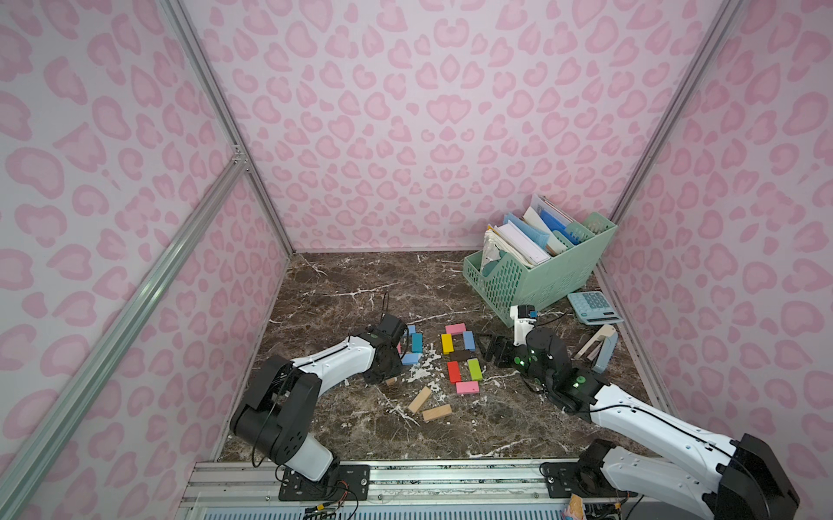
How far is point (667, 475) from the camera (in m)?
0.535
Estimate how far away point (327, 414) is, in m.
0.859
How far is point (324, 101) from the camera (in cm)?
88.0
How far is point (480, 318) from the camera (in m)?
1.043
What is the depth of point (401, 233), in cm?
122.5
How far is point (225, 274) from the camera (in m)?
0.916
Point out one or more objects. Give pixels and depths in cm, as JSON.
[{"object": "green block", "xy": [473, 364], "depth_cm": 92.3}, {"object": "pink block", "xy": [465, 388], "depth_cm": 88.8}, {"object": "yellow block", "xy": [447, 338], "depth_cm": 98.6}, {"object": "dark brown block", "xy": [456, 355], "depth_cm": 94.9}, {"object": "upright wooden block", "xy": [441, 411], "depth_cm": 84.4}, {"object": "wooden block diagonal", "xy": [414, 406], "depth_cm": 85.9}]
